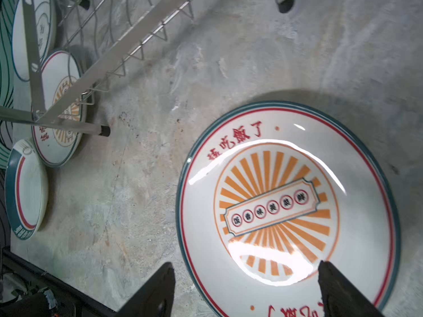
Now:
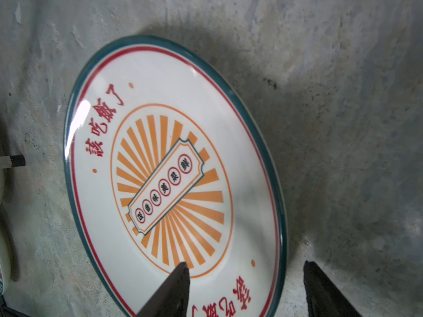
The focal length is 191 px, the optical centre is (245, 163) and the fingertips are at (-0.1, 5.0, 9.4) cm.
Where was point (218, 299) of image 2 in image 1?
[299, 306]
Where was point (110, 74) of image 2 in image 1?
[263, 116]
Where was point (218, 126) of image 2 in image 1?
[347, 181]
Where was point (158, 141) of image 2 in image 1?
[280, 172]
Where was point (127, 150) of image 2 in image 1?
[245, 168]
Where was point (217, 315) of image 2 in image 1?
out of view
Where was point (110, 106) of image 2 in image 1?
[247, 133]
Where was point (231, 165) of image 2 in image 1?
[349, 213]
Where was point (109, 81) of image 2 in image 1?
[260, 119]
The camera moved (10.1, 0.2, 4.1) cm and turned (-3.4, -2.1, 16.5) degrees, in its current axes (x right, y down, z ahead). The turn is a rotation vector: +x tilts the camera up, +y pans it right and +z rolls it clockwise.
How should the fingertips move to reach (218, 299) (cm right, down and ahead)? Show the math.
In image 1: (299, 306)
Lens distortion: small
Corrected for the turn = (299, 306) rotated by (3.4, 2.1, -16.5) degrees = (340, 270)
Shift in x = 340 - 218 = 122 px
Pixels from centre = 340 - 245 = 95 px
Depth = (focal length × move right - pixels from centre × move ahead) / shift = (191 × 10.1 - 95 × 4.1) / 122 = (1929.1 - 389.5) / 122 = 1539.6 / 122 = 12.6 cm
Right of the camera ≈ -1.8 cm
Down from the camera ≈ 8.4 cm
Offset = (right, down, depth) - fingertips = (-1.8, 8.4, 12.6) - (-0.1, 5.0, 9.4) = (-1.7, 3.4, 3.2) cm
Between the fingers? no
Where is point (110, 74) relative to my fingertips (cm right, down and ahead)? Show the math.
In image 1: (263, 116)
Lens distortion: small
Corrected for the turn = (263, 116) rotated by (3.4, 2.1, -16.5) degrees = (254, 100)
Shift in x = 254 - 110 = 144 px
Pixels from centre = 254 - 245 = 9 px
Depth = (focal length × move right - pixels from centre × move ahead) / shift = (191 × 10.1 - 9 × 4.1) / 144 = (1929.1 - 36.9) / 144 = 1892.2 / 144 = 13.1 cm
Right of the camera ≈ -9.4 cm
Down from the camera ≈ -5.7 cm
Offset = (right, down, depth) - fingertips = (-9.4, -5.7, 13.1) - (-0.1, 5.0, 9.4) = (-9.3, -10.7, 3.7) cm
Between the fingers? no
